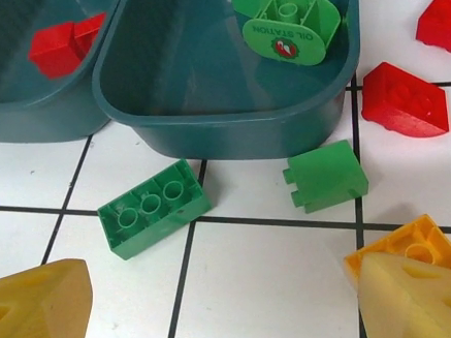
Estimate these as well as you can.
**How far must you still advance to be level with the long green lego at (154, 209)? Roughly is fine. Tell me briefly.**
The long green lego at (154, 209) is 0.14 metres ahead.

**Along the tool's pointing axis, how far past the tip is the red lego at (64, 47)? Roughly is fine. Tell me briefly.**
The red lego at (64, 47): 0.27 metres.

**How much lateral travel brings the tool tip in line with the red lego at (64, 47)? Roughly is fine. Tell me briefly.**
From here, 0.13 metres left.

**If I wanted my jaws lined up with the long green lego at (154, 209), how far would I slide sideways? Roughly is fine. Tell me briefly.**
0.04 metres left to line up with the long green lego at (154, 209).

